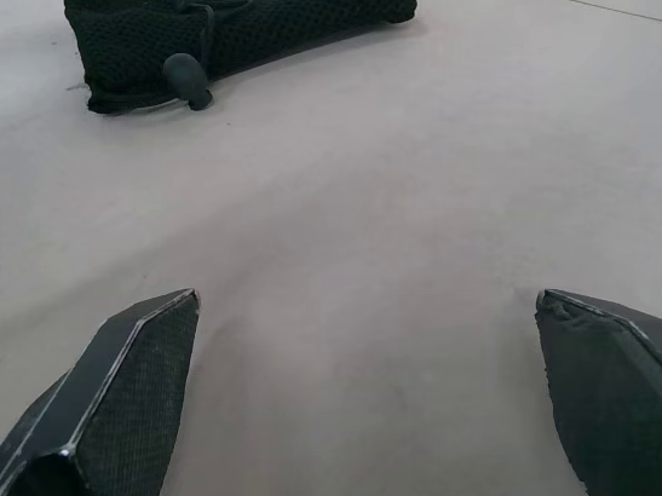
### which is nearer, point 276,208 or point 478,356
point 478,356

### What's the depth to point 472,159? Use centimeters.
15.3

### Point 657,339 or point 258,225: which one is farther away from the camera?
point 258,225

### Distance, point 478,356 to point 276,208? Use centimeters.
7.0

### whats closer to the camera point 656,457 or point 585,254
point 656,457

